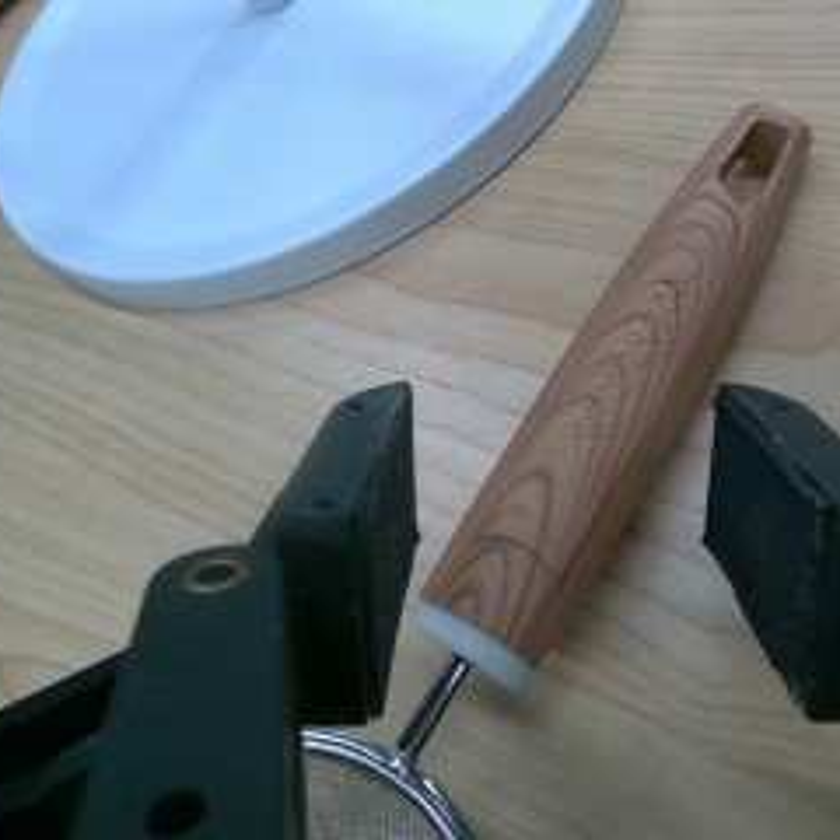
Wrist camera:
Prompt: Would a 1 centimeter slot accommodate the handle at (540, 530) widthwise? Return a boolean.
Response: False

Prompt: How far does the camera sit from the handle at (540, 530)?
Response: The handle at (540, 530) sits about 0.115 meters away.

